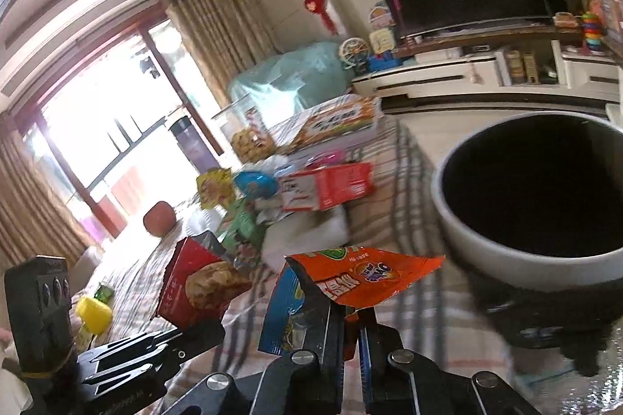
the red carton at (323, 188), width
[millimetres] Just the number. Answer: 32
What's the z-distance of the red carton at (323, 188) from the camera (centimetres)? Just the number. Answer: 21.0
